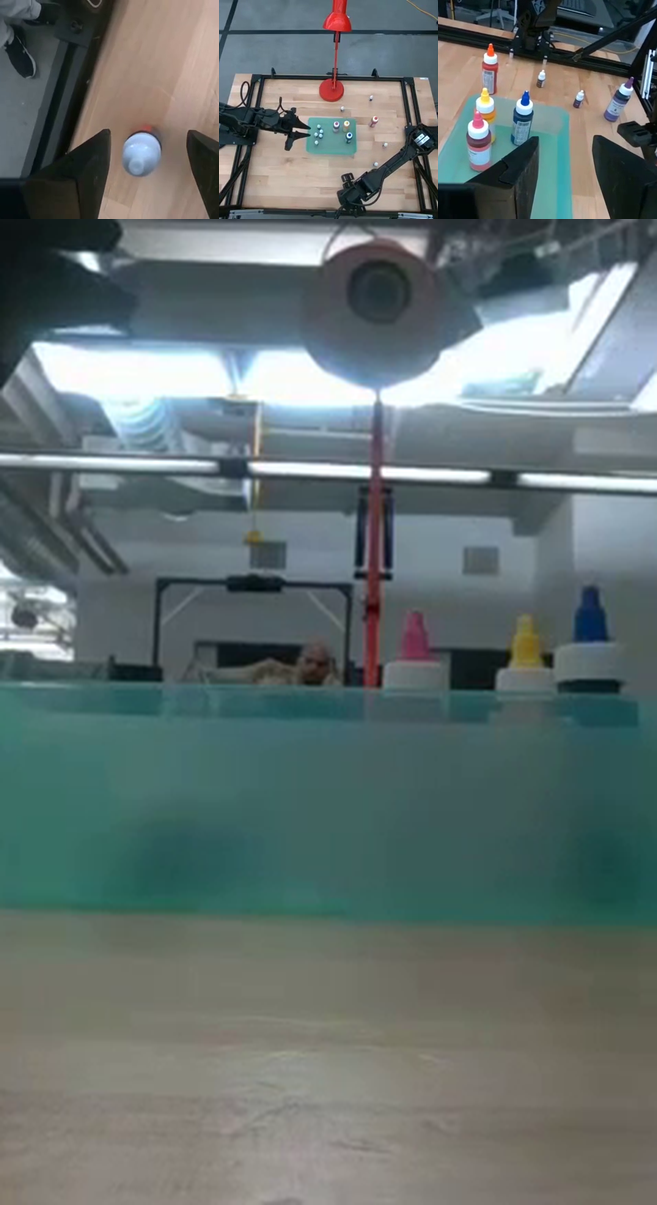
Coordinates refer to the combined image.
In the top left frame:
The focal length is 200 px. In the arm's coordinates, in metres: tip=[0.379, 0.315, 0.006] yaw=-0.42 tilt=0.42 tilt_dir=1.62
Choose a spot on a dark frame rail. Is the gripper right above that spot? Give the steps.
Dark frame rail: pixel (50, 122)
Where the gripper would land: (151, 143)
Error right in the image ~ -0.066 m
Error up in the image ~ 0.011 m
Image right, in the arm's axes = (cos(yaw), sin(yaw)) = (cos(-0.42), sin(-0.42)) = (0.913, -0.408)
Image up, in the arm's axes = (-sin(yaw), cos(yaw)) = (0.408, 0.913)
Move = error right * image right + error up * image up = -0.066 * (0.913, -0.408) + 0.011 * (0.408, 0.913) = (-0.056, 0.037) m
Target = tip + move = (0.379, 0.315) + (-0.056, 0.037) = (0.323, 0.352) m
Distance to move = sqrt((-0.056)**2 + 0.037**2) = 0.067 m
Lined up (within 0.02 m)? 0.067 >= 0.02, so no
